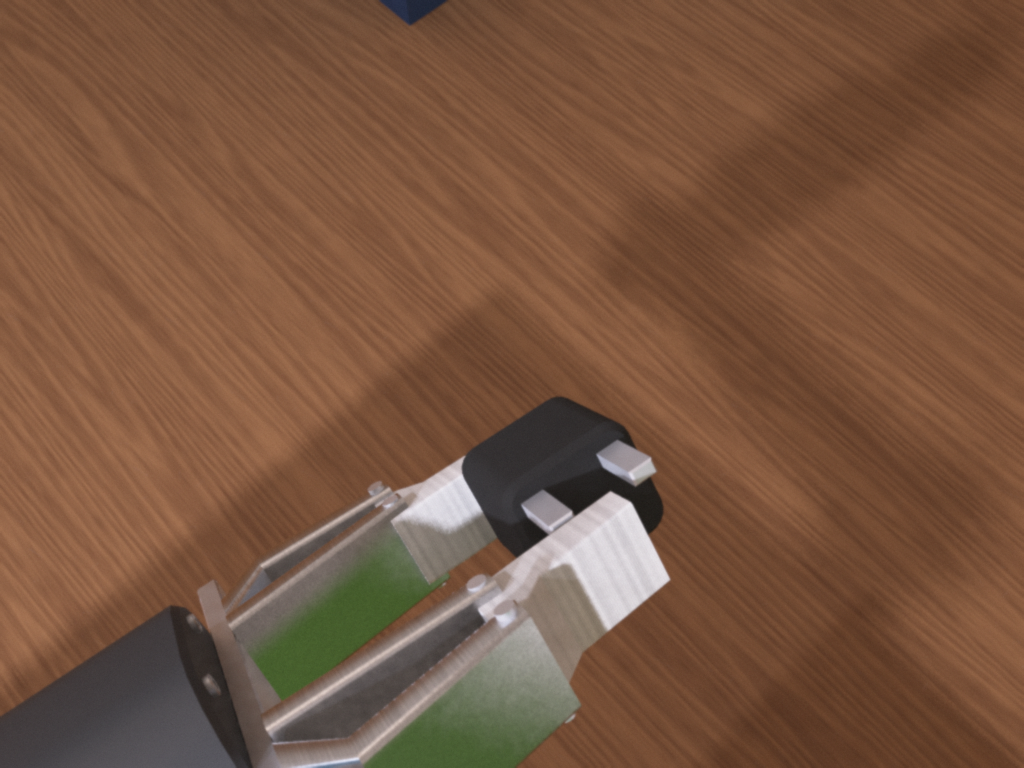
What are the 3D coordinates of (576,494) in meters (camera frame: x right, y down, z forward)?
(0.016, 0.027, 0.242)

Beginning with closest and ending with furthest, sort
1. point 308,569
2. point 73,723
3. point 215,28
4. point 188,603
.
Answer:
point 73,723
point 308,569
point 188,603
point 215,28

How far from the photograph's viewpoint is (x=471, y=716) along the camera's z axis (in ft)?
0.617

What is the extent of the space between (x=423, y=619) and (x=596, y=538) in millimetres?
40

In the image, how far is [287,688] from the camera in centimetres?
25.5

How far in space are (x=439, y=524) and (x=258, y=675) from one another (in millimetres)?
59

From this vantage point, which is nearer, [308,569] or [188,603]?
[308,569]

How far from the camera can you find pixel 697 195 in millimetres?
1448

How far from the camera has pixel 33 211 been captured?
4.765 ft

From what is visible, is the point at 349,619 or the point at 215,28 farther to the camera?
the point at 215,28

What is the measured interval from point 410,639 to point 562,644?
31mm

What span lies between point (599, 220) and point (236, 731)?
50.24 inches

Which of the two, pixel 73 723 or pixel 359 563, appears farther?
pixel 359 563

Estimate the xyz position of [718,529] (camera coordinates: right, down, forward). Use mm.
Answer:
(252, 178, 1226)

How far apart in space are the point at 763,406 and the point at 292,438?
608 millimetres

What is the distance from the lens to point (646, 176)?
4.804 feet

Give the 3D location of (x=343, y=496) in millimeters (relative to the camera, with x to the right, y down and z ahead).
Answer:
(-210, 140, 1252)

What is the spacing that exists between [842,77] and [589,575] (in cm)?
150.7

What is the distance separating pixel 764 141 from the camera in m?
1.489

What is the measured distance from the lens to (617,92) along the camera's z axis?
153.5 centimetres

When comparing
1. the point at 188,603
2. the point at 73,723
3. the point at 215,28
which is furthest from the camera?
the point at 215,28

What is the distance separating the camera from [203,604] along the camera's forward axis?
0.274m

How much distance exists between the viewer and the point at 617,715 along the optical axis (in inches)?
44.54
